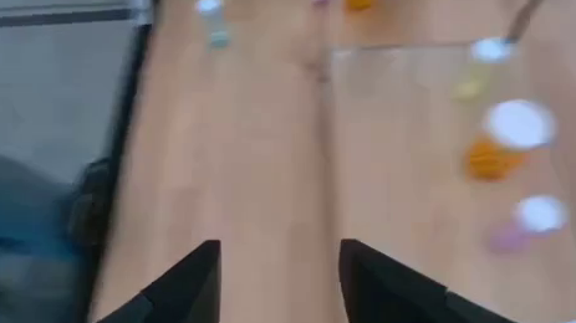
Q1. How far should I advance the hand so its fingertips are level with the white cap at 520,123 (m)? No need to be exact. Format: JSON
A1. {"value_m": 0.22}

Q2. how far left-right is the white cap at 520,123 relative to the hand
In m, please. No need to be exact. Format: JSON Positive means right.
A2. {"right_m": 0.20}

